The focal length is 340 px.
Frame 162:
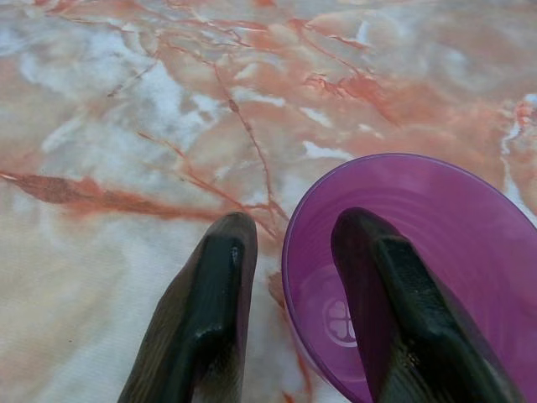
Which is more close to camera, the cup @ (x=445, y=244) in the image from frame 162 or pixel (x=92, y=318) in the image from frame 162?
Of the two, the cup @ (x=445, y=244) in the image from frame 162 and pixel (x=92, y=318) in the image from frame 162, the one nearest the camera is the cup @ (x=445, y=244) in the image from frame 162.
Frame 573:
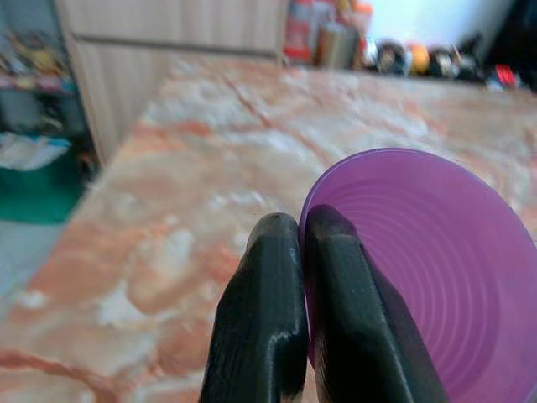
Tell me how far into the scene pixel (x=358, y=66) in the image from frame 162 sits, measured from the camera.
Judging by eye, pixel (x=358, y=66) in the image from frame 162 is 25.7 cm from the camera.
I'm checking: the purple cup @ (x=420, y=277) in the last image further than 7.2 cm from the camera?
yes
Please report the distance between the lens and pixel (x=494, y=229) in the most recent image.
Along the camera's viewing axis, pixel (x=494, y=229) in the most recent image is 11.7 cm out.
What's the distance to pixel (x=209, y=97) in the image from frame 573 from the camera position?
The z-distance from the camera to pixel (x=209, y=97) in the image from frame 573 is 60.4 cm.
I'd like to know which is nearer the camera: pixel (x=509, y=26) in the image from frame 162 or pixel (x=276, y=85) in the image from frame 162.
Between pixel (x=509, y=26) in the image from frame 162 and pixel (x=276, y=85) in the image from frame 162, the one more in the foreground is pixel (x=276, y=85) in the image from frame 162.
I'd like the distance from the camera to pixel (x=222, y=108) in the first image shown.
Pixel (x=222, y=108) in the first image shown appears at a camera distance of 22.6 cm.
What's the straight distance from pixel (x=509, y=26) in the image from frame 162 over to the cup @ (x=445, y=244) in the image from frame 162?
A string stretched from pixel (x=509, y=26) in the image from frame 162 to the cup @ (x=445, y=244) in the image from frame 162 would measure 27.9 cm.
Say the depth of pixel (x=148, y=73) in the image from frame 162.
Pixel (x=148, y=73) in the image from frame 162 has a depth from the camera of 24.0 cm.
